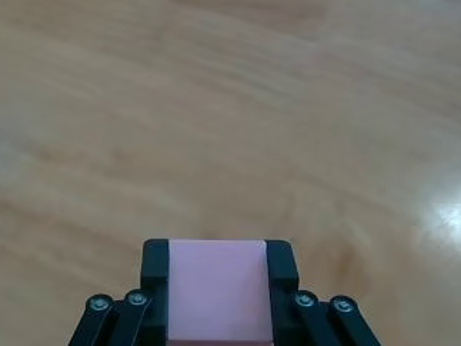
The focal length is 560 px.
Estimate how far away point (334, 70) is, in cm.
27.2
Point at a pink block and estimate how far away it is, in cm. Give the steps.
Position in the image: (219, 276)
Endpoints: (169, 302), (269, 302)
Size in the image = 269 − 169 = 100 px
True size ≈ 2.8 cm
Depth = focal length × true size / size in the image = 560 × 2.8 / 100 = 15.7 cm
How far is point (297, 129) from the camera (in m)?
0.253
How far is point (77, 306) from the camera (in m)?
0.209
